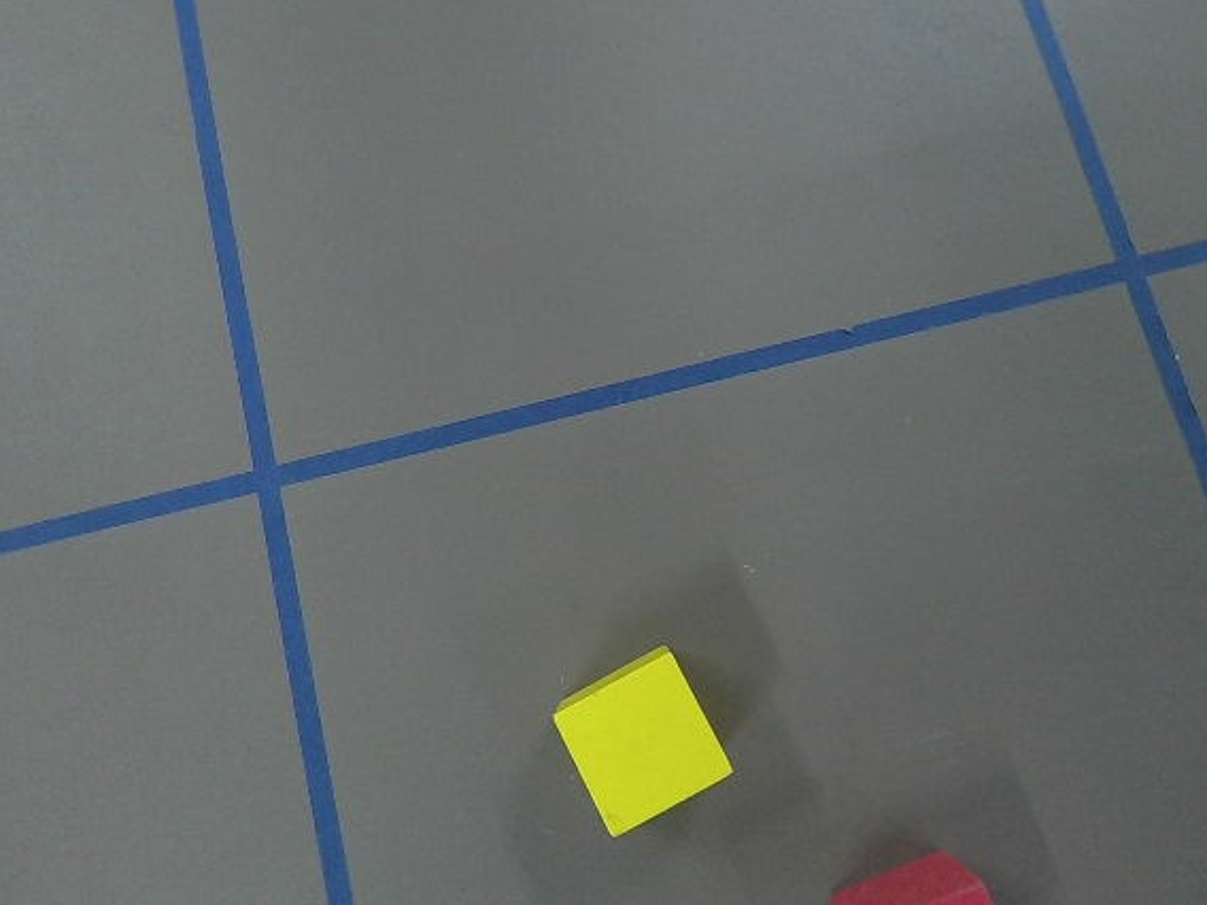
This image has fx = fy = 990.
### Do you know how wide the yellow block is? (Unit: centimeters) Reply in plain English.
5.0 cm or so.

